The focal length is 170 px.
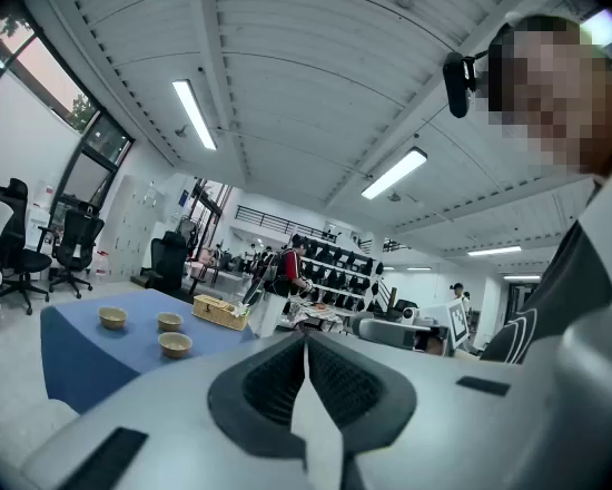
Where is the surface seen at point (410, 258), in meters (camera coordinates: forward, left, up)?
(5.338, -3.632, -0.480)

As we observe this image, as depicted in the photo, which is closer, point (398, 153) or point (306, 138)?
point (398, 153)

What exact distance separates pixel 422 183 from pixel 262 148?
2.64m

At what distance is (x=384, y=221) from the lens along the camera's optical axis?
154.07 inches

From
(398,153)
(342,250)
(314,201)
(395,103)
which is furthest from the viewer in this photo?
(314,201)

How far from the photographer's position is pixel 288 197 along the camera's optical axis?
3.81 m

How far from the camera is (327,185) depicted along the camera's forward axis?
10.467ft

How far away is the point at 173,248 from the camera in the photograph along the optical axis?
1.77 m

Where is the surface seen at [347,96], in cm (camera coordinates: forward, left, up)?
(136.5, -42.9, 151.7)

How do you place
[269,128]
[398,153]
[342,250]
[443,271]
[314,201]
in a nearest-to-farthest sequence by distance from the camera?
[398,153] < [269,128] < [342,250] < [314,201] < [443,271]

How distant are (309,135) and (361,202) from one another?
1851 mm

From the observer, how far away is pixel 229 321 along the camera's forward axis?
0.83m

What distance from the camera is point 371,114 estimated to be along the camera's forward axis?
1.49m

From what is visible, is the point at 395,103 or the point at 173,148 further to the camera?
the point at 173,148

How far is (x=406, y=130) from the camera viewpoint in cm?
135.8

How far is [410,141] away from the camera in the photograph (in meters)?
1.63

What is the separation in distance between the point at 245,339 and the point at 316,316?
163.1cm

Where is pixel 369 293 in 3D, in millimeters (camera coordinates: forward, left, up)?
(3213, -1294, -978)

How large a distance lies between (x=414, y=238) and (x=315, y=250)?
2.91 metres

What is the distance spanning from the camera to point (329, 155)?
2.35 meters

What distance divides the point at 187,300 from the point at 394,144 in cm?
294.2

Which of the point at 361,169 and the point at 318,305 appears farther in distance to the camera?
the point at 318,305

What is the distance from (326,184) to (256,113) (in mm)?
1789
